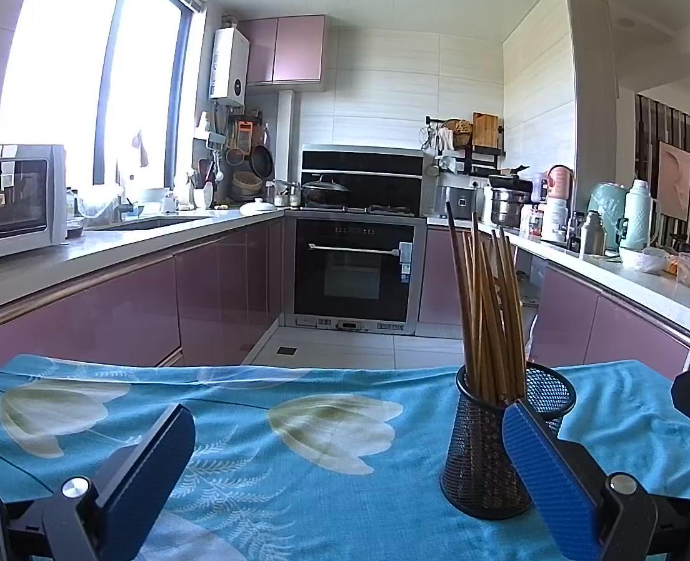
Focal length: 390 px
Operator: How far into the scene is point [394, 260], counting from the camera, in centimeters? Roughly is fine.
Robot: 247
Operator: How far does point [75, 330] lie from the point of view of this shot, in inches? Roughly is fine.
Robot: 26
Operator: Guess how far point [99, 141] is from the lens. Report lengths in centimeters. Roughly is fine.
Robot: 148
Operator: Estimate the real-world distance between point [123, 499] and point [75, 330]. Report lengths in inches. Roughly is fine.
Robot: 31
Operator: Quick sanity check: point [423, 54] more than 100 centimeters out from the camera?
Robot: yes
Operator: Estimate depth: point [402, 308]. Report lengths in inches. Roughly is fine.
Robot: 100
